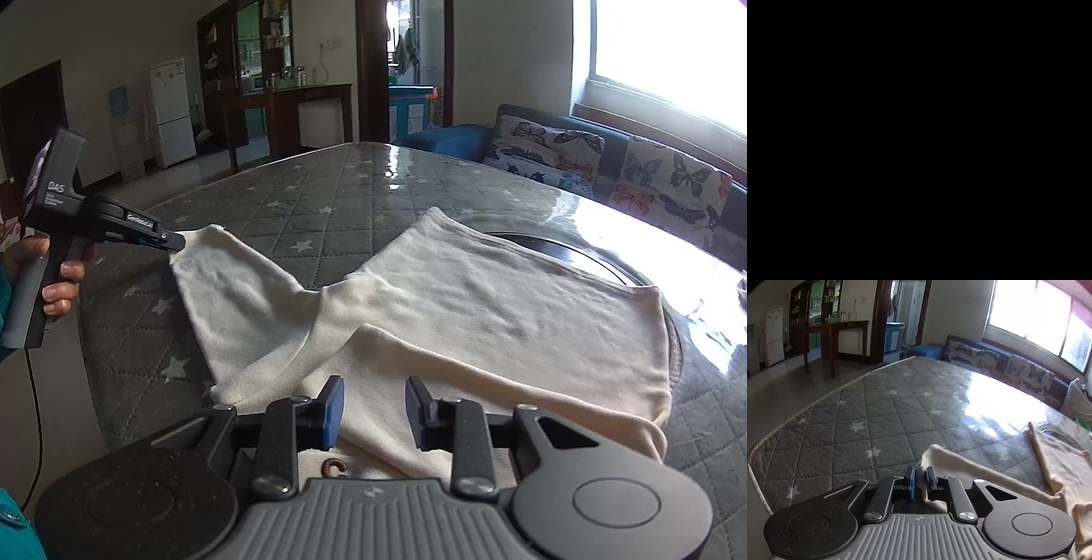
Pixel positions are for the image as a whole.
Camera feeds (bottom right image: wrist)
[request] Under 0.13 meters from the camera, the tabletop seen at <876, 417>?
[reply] Nope.
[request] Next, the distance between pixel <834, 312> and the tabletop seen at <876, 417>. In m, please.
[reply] 3.009 meters.
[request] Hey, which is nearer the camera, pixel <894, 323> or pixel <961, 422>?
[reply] Pixel <961, 422>.
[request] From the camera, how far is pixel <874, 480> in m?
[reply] 0.173 meters.
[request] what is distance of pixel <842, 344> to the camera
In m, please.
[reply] 2.315 meters.
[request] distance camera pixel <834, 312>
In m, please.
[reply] 1.906 meters.
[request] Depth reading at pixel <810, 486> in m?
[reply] 0.147 meters.
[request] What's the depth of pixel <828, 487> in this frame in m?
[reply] 0.152 meters.
